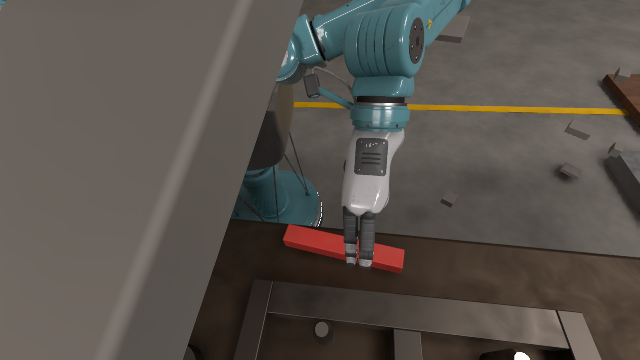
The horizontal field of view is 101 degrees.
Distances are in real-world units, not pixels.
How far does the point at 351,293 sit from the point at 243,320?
0.576 feet

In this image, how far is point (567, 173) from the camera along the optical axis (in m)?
1.49

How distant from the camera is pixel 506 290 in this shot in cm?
43.9

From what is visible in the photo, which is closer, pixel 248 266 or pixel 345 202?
pixel 345 202

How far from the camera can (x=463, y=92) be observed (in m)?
2.07

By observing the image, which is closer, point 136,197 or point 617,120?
point 136,197

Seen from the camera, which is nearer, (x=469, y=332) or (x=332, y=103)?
(x=469, y=332)

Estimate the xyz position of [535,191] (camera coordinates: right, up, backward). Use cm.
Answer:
(122.8, -6.6, -150.2)

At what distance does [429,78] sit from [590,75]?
1.20 metres

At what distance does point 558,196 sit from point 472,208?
1.586 feet

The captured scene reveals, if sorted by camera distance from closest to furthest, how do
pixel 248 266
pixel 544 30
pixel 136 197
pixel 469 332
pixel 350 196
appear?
1. pixel 136 197
2. pixel 350 196
3. pixel 469 332
4. pixel 248 266
5. pixel 544 30

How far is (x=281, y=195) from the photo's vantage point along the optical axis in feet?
3.80

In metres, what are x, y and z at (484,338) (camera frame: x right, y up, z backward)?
(0.233, -0.225, -0.374)

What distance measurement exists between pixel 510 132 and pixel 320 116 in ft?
4.34

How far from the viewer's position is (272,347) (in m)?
0.42

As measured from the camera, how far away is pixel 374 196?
28.3cm

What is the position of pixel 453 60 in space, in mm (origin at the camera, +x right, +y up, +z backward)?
(1186, 1061, -2342)

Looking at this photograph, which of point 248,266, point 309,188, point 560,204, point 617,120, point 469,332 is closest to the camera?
point 469,332

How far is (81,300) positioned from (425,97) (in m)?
2.31

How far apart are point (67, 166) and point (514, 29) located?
3.50m

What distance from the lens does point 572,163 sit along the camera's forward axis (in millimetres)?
1593

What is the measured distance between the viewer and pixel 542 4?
2.82 metres

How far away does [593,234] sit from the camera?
1.33m
